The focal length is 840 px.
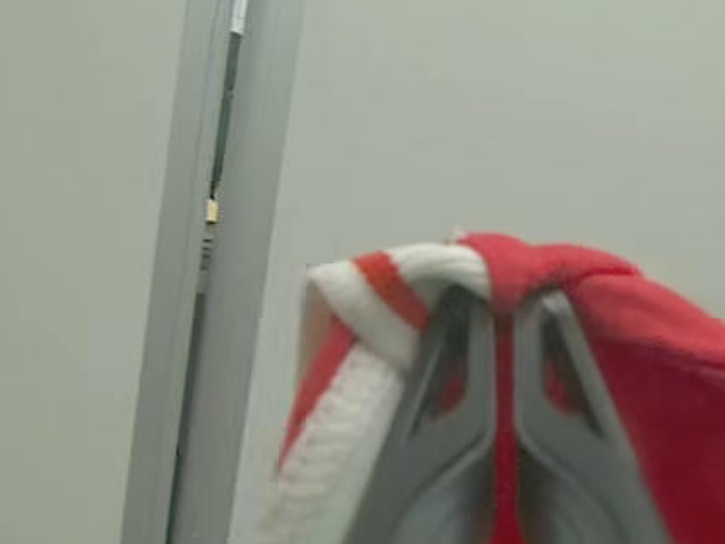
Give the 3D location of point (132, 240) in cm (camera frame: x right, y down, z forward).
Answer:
(-13.9, -2.0, 55.0)

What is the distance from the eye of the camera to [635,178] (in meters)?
0.704

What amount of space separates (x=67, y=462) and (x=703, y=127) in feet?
1.897

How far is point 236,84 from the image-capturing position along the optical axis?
0.561 metres

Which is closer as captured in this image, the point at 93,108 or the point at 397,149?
the point at 93,108

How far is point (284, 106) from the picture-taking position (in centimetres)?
56.8

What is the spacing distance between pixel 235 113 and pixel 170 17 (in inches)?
2.73

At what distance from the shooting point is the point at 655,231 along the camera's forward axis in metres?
0.723

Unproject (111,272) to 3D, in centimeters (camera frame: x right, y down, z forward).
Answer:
(-15.0, 0.0, 54.7)

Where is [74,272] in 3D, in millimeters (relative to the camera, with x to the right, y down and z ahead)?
(-169, 0, 539)

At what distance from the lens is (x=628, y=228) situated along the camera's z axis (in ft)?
2.330

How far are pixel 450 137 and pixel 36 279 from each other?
29.0cm

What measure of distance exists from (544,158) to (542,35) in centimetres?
9.7

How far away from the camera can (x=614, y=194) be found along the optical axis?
697 mm

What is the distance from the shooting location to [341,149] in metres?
0.590

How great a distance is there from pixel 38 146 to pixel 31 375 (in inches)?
5.36

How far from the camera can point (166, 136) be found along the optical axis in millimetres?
548

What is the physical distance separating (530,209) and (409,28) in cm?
17.4

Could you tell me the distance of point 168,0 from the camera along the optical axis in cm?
53.3
